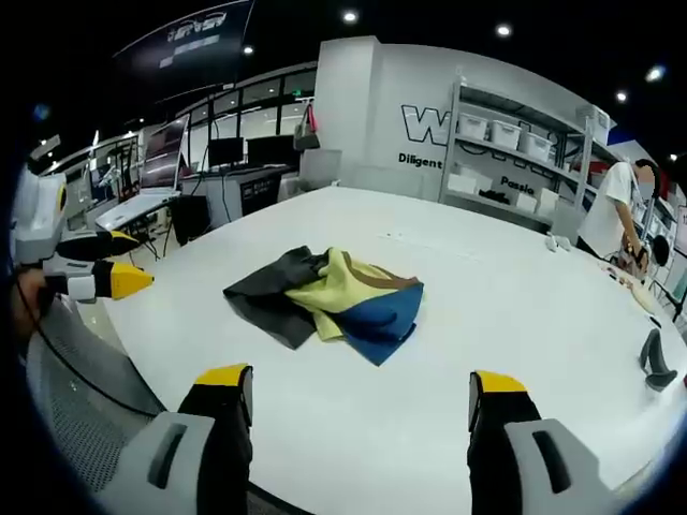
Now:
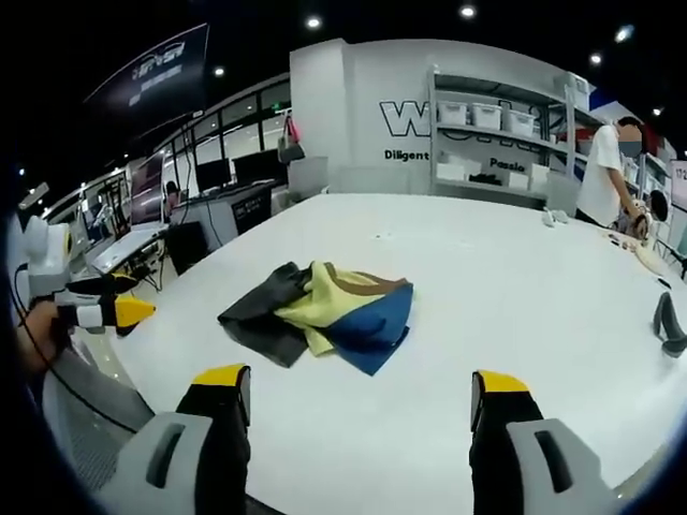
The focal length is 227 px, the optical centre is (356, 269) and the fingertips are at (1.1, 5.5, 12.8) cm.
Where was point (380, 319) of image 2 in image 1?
[391, 312]
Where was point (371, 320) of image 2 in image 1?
[383, 312]
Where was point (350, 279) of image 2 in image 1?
[365, 270]
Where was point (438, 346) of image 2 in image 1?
[442, 346]
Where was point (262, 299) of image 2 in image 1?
[273, 278]
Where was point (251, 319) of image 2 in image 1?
[260, 296]
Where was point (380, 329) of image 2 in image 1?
[390, 322]
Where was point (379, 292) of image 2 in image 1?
[392, 286]
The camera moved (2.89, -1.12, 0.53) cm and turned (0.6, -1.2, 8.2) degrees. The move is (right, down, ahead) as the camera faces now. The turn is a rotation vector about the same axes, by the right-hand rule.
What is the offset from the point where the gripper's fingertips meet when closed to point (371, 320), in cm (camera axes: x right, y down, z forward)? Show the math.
Match in image 1: (383, 312)
Lens distortion: small
Corrected for the turn = (383, 312) rotated by (-0.6, 1.2, -8.2) degrees = (394, 310)
Disparity in x = 394 - 371 = 23 px
Pixels from centre = 394 - 356 = 38 px
Depth = (focal length * move right - pixels from centre * move ahead) / disparity = (227 * 2.89 - 38 * 0.53) / 23 = (656.03 - 20.14) / 23 = 635.89 / 23 = 27.6 cm
Right of the camera: about 1.9 cm
Down from the camera: about 6.4 cm
From the fingertips = (right, down, depth) - fingertips = (1.9, 6.4, 27.6) - (1.1, 5.5, 12.8) = (0.8, 0.9, 14.8) cm
Would closing now pinch that exact spot? no
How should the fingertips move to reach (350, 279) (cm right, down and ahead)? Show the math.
Match in image 1: (365, 270)
Lens distortion: small
Corrected for the turn = (365, 270) rotated by (-0.6, 1.2, -8.2) degrees = (370, 271)
Disparity in x = 370 - 350 = 20 px
Pixels from centre = 370 - 356 = 14 px
Depth = (focal length * move right - pixels from centre * move ahead) / disparity = (227 * 2.89 - 14 * 0.53) / 20 = (656.03 - 7.42) / 20 = 648.61 / 20 = 32.4 cm
Right of the camera = (x - centre x) * depth / focal length = (350 - 356) * 32.4 / 227 = -0.9 cm
Down from the camera = (y - centre y) * depth / focal length = (279 - 269) * 32.4 / 227 = 1.4 cm
From the fingertips = (right, down, depth) - fingertips = (-0.9, 1.4, 32.4) - (1.1, 5.5, 12.8) = (-2.0, -4.1, 19.6) cm
Would closing now pinch that exact spot? no
